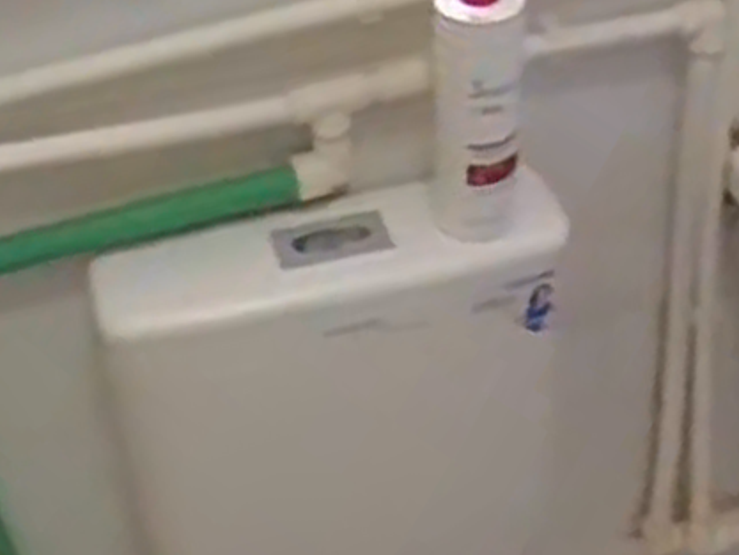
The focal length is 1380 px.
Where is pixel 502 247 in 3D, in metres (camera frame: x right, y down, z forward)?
(0.095, -0.021, 0.987)

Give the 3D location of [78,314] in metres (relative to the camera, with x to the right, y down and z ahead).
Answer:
(-0.218, 0.028, 1.035)

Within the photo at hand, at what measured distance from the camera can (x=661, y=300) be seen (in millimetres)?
1239

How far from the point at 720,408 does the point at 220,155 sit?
1.965 ft

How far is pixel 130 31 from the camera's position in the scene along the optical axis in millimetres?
892

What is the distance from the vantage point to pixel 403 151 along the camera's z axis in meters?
1.01

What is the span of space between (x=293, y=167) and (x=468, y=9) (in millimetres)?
189

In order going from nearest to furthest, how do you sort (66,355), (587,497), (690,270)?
(66,355), (690,270), (587,497)

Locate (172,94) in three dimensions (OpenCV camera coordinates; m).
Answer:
(-0.134, -0.124, 0.941)

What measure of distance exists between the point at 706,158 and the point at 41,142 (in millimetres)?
546

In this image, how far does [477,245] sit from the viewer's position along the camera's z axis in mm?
987

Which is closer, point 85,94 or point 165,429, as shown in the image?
point 85,94

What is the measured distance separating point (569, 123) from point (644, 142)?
0.07 m

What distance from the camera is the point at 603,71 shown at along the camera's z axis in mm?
1018

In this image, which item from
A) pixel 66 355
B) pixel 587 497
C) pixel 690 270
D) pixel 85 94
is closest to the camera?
pixel 85 94

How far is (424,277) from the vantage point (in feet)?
3.24

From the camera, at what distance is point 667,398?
4.331 feet

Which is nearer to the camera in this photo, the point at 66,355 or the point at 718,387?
the point at 66,355

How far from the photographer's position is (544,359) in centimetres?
125.6

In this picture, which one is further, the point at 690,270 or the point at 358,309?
the point at 690,270

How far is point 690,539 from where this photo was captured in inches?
55.23

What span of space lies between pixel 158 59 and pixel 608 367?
22.62 inches

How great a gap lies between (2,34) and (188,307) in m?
0.23
